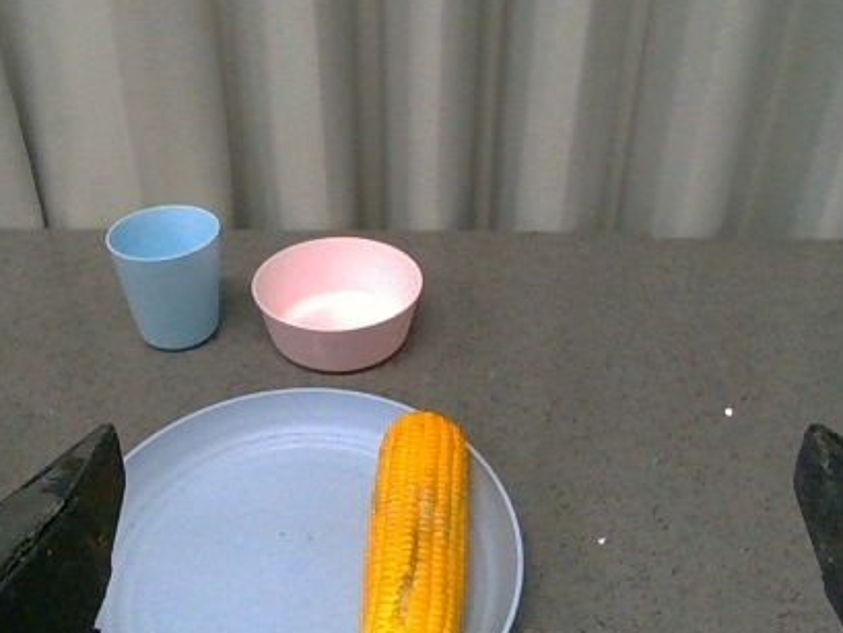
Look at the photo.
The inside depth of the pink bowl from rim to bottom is 0.040 metres.
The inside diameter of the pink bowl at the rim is 0.117 metres.
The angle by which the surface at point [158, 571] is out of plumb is 87°.
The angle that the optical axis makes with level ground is 33°.
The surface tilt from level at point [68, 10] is 88°.
